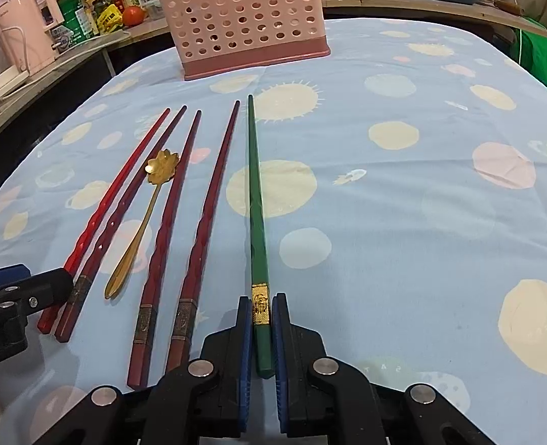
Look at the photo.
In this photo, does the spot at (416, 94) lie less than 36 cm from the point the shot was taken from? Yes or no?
Yes.
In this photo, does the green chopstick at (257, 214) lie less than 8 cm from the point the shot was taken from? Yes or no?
No.
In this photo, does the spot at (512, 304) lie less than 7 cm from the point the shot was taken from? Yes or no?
No.
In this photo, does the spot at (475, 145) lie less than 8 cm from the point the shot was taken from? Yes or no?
No.
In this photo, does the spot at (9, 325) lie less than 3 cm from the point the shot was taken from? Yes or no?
No.
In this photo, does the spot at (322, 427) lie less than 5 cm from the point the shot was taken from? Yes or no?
No.
